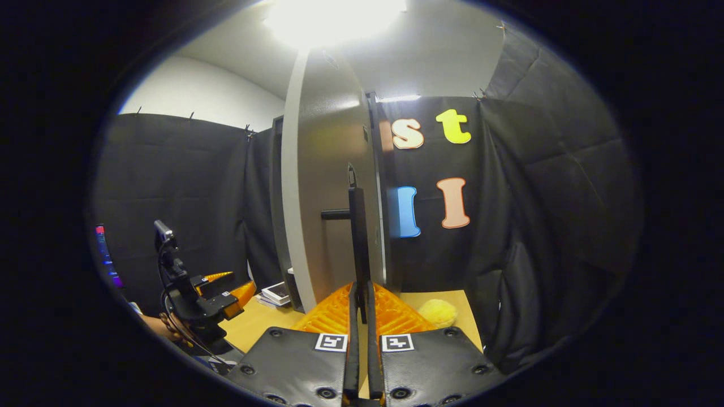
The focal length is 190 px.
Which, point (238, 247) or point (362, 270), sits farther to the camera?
point (238, 247)

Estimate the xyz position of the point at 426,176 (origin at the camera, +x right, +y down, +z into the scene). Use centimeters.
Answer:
(34.9, -20.0, 94.8)

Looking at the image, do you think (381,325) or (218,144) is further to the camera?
(218,144)

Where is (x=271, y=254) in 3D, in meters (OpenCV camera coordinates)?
(-0.664, 0.385, 1.163)

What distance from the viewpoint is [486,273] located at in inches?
33.75

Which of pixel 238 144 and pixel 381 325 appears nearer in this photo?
pixel 381 325

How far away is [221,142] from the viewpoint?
3.705 feet

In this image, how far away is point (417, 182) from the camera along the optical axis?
95.0 cm

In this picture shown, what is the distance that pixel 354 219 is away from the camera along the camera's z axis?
4.82 inches

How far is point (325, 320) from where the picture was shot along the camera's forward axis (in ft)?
0.265

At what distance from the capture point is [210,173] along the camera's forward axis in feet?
3.371

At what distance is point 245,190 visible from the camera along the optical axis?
1177 mm

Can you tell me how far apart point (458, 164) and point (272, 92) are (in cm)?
330.5

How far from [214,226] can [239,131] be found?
1.039 meters

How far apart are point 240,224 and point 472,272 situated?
5.492ft

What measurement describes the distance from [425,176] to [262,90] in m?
3.280

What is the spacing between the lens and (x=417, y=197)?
3.095 ft
